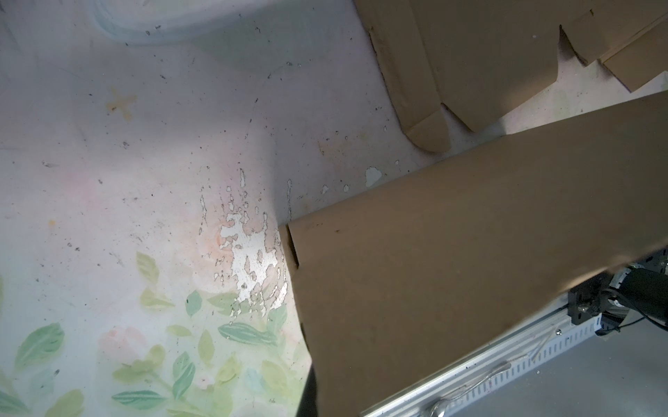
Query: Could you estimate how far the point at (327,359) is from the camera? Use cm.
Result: 8.5 centimetres
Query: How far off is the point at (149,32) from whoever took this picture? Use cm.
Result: 18.8 centimetres
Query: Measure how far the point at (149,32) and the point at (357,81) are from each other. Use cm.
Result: 17.8 centimetres
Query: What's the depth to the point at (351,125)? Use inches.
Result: 9.4 inches
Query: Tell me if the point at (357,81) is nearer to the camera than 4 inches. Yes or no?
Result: No
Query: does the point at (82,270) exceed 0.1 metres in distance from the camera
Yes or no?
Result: Yes
